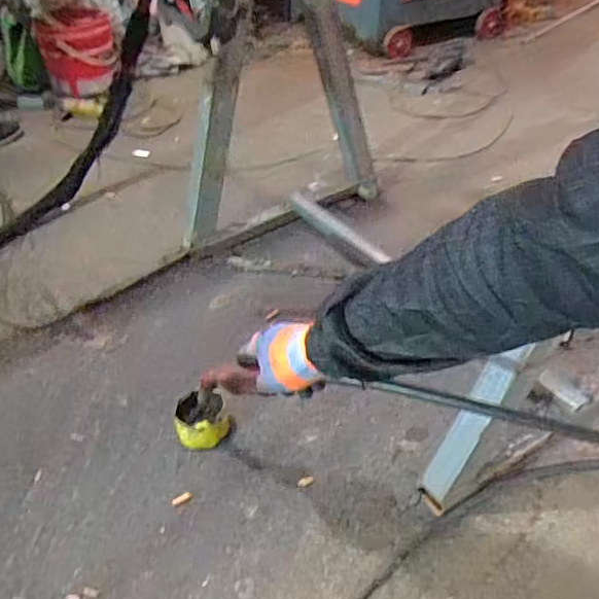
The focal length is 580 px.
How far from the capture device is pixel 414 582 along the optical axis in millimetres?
700

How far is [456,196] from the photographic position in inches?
54.33

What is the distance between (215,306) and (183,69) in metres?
1.296

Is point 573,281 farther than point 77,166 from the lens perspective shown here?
No

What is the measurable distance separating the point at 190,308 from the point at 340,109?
0.572 metres

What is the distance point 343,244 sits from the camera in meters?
1.182

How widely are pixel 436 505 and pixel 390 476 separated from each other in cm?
7.5

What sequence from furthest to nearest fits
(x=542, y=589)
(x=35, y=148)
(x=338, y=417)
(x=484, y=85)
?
(x=484, y=85) > (x=35, y=148) > (x=338, y=417) > (x=542, y=589)

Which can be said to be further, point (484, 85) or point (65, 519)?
point (484, 85)

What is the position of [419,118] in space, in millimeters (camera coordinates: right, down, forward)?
(352, -531, 1699)

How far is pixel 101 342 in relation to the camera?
1020mm

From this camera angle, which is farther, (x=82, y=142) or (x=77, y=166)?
(x=82, y=142)

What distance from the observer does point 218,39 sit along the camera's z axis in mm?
934

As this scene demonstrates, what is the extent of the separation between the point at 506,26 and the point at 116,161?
172.7 cm

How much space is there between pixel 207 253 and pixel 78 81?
2.934 feet

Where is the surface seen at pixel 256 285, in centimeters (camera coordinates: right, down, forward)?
(-8.1, -2.6, 109.0)

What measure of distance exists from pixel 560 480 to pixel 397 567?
0.266 metres

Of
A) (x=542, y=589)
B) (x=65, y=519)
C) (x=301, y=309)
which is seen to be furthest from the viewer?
(x=301, y=309)

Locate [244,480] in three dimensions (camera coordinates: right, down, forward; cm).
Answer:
(-7.8, 25.5, 81.0)

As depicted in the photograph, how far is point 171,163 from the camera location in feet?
5.029

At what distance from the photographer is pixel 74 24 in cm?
166.5

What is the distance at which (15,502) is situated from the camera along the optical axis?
30.95 inches

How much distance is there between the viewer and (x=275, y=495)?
2.610 feet
